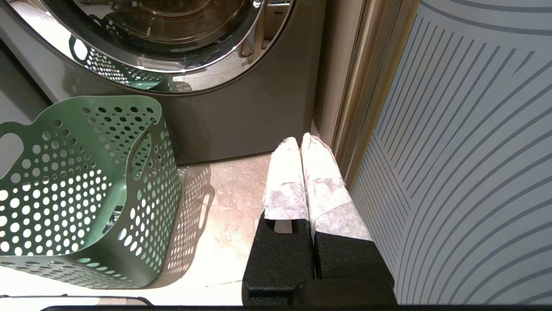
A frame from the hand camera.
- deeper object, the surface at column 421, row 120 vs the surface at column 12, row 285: surface at column 12, row 285
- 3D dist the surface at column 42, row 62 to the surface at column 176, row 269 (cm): 55.0
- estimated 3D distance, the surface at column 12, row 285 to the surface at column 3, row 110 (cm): 42.3
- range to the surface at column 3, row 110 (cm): 65.2
